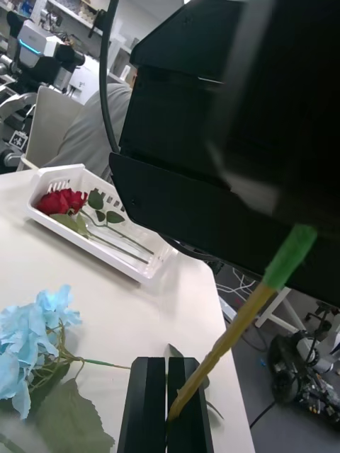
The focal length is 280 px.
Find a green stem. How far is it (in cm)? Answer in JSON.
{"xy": [81, 211], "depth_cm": 75.4}
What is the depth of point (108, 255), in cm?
62.8
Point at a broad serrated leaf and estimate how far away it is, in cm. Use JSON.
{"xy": [64, 419], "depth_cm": 31.7}
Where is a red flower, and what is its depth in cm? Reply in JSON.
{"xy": [58, 202], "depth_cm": 65.0}
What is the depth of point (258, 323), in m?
2.624
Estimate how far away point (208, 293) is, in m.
0.836
